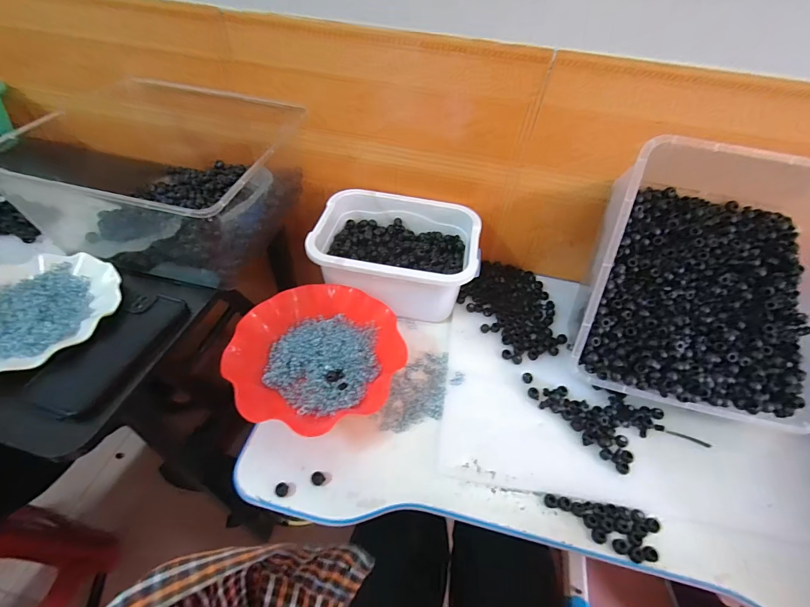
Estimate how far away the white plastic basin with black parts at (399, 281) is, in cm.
62.6
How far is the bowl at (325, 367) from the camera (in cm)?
52.3
